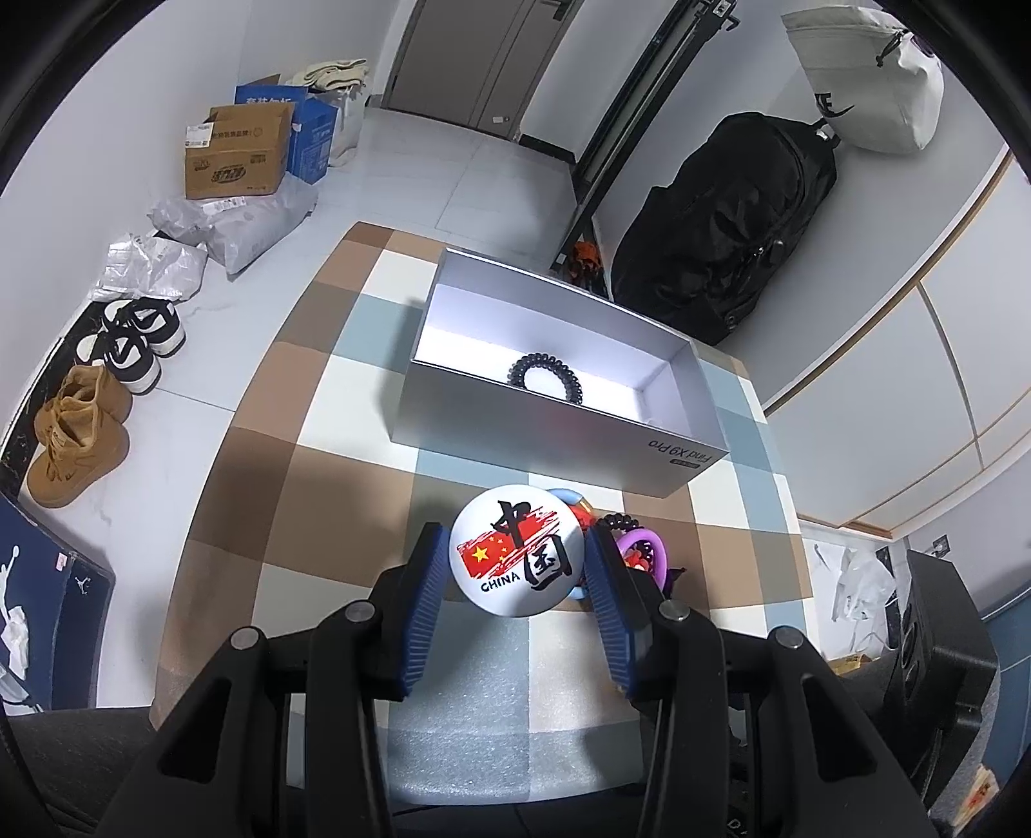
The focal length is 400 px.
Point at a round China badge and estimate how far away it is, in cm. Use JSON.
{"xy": [517, 557], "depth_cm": 11.3}
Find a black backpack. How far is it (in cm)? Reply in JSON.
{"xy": [728, 218], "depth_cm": 40.3}
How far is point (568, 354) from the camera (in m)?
0.27
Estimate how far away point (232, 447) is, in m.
0.16
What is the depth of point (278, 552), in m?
0.15
